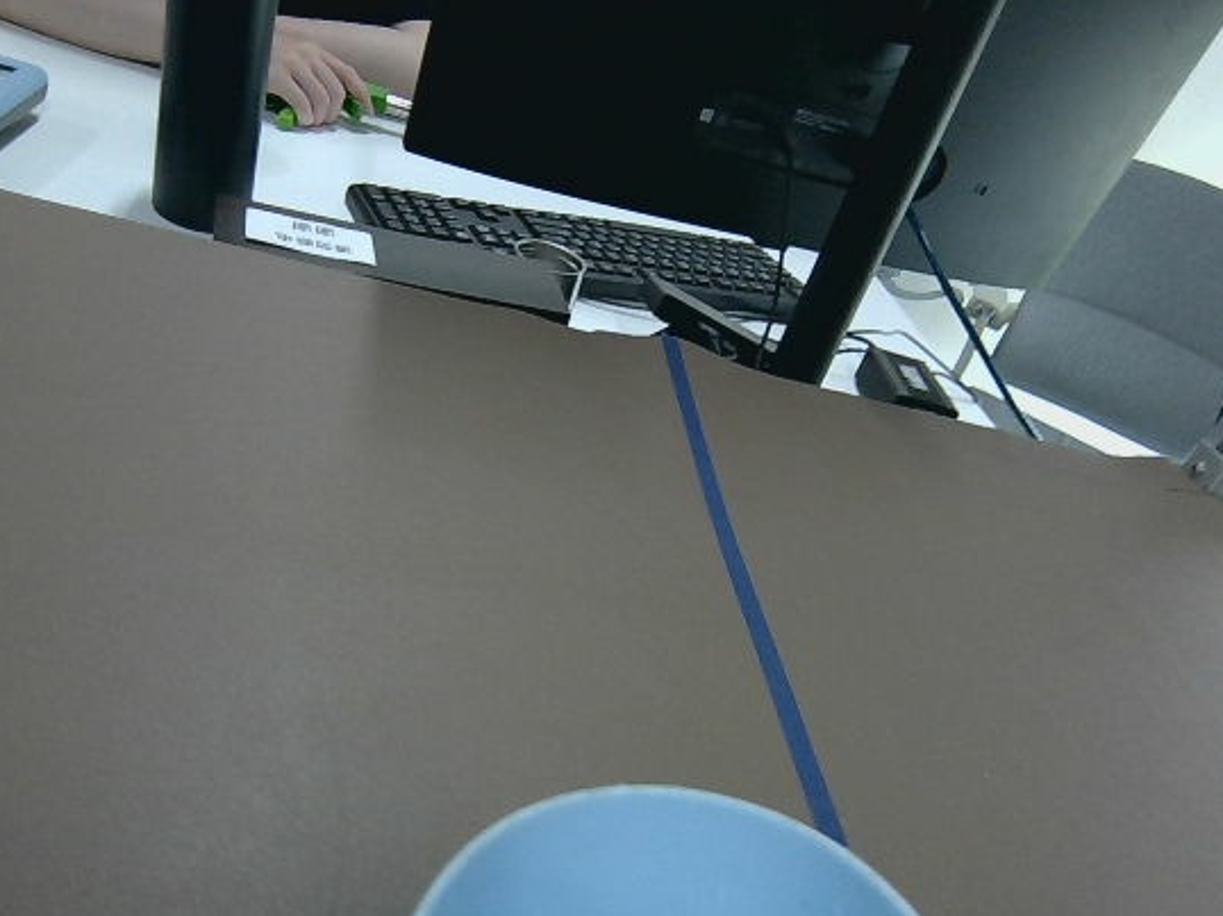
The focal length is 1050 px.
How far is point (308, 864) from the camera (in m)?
0.280
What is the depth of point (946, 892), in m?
0.340
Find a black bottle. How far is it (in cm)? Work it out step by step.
Position in the image: (219, 35)
Edge pixels: (161, 107), (260, 115)
Size in the image = √((260 − 161)² + (115 − 107)²) = 99 px
True size ≈ 6.7 cm
Depth = focal length × true size ÷ size in the image = 1050 × 6.7 ÷ 99 = 71.1 cm
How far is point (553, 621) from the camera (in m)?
0.387
